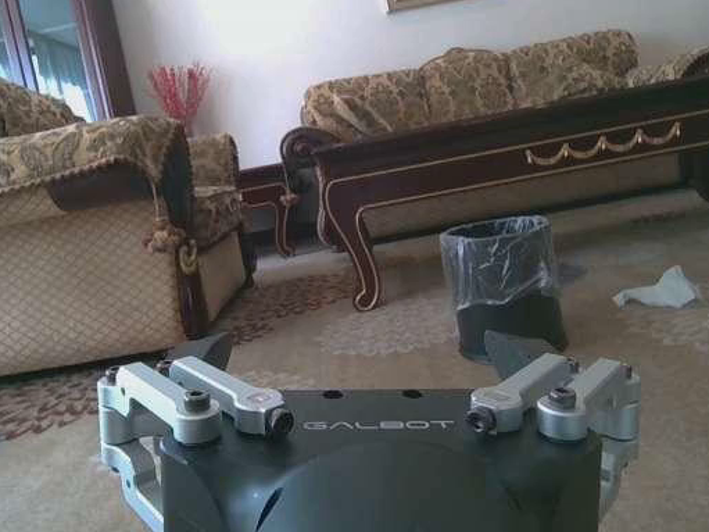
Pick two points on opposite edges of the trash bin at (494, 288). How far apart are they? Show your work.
True span ≈ 20.2 cm
Opposite edges: (452, 296), (556, 279)
Span in the image = √((556 − 452)² + (296 − 279)²) = 105 px
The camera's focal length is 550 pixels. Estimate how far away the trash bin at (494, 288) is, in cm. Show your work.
Depth = focal length × true span ÷ span in the image = 550 × 20.2 ÷ 105 = 105.8 cm
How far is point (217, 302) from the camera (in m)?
1.792
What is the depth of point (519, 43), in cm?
360.4
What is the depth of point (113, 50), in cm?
349.4
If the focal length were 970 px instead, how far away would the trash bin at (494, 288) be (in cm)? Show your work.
Depth = focal length × true span ÷ span in the image = 970 × 20.2 ÷ 105 = 186.6 cm
